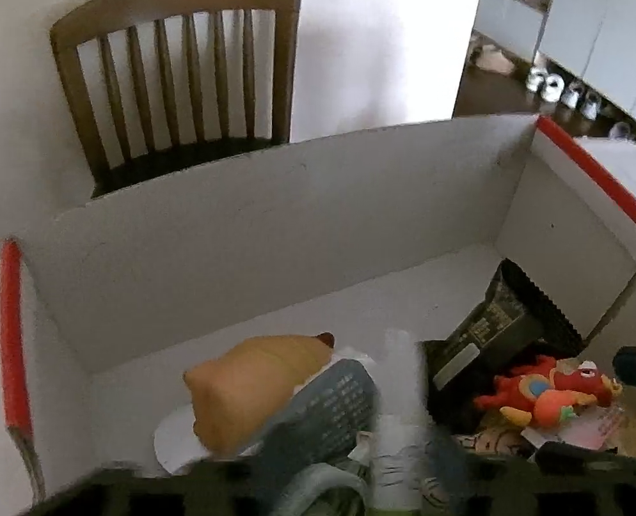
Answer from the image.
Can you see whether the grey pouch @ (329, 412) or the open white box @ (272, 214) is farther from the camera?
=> The open white box
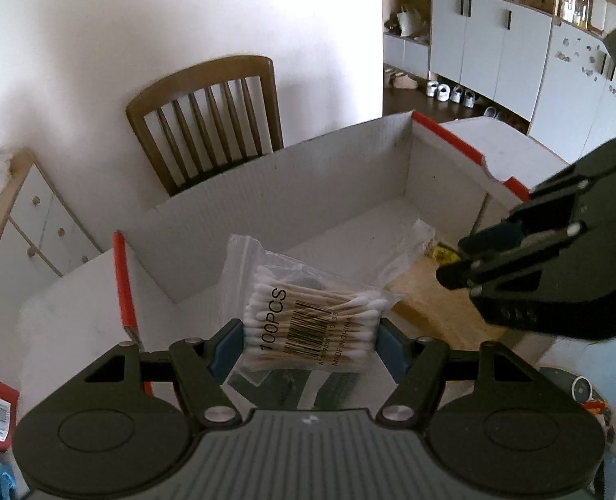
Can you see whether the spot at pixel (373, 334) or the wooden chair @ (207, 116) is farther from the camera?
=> The wooden chair @ (207, 116)
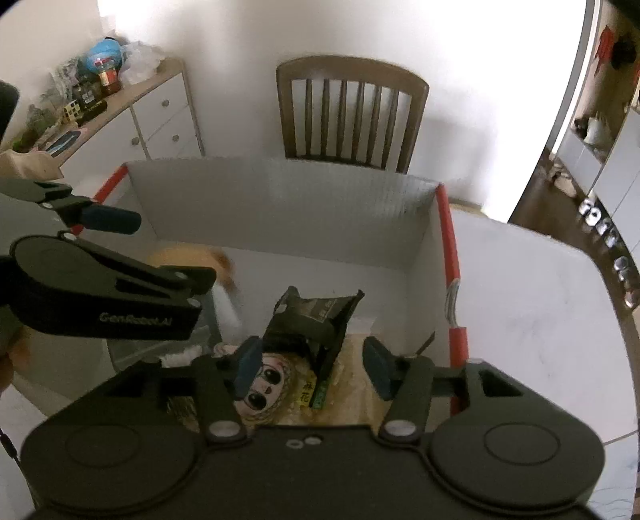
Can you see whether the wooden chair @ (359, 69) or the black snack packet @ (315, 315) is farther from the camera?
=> The wooden chair
